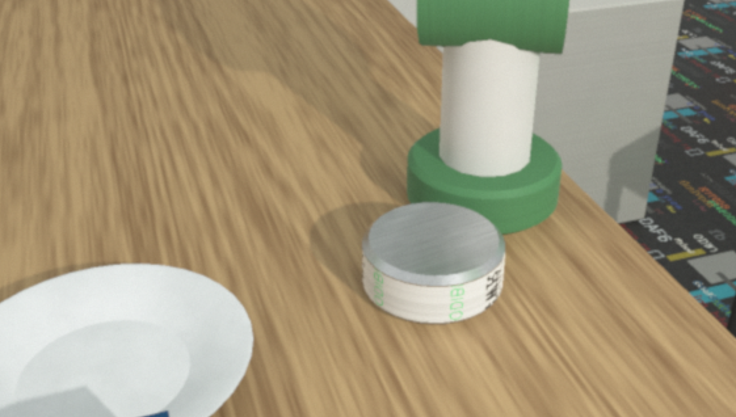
Input: Looking at this photo, what's the depth of the can at <433, 262>?
Output: About 492 millimetres from the camera.
Input: How far back from the lens is pixel <49, 382>?
Output: Pixel <49, 382> sits about 460 millimetres away.
Input: camera to the plate at <91, 359> distance pls
Output: It's about 474 millimetres away.
Input: From the camera's point of view, is pixel <434, 26> more than 1000 millimetres away? Reply YES or NO.
Output: NO.
Input: For this photo, is pixel <158, 380> or pixel <152, 255> closer to the camera?
Output: It looks like pixel <158, 380> is nearer.
Input: Need depth of pixel <411, 314> from the camera.
Output: Roughly 494 millimetres from the viewpoint.
Input: Depth of pixel <218, 287> from the viewer?
Output: 502 millimetres from the camera.
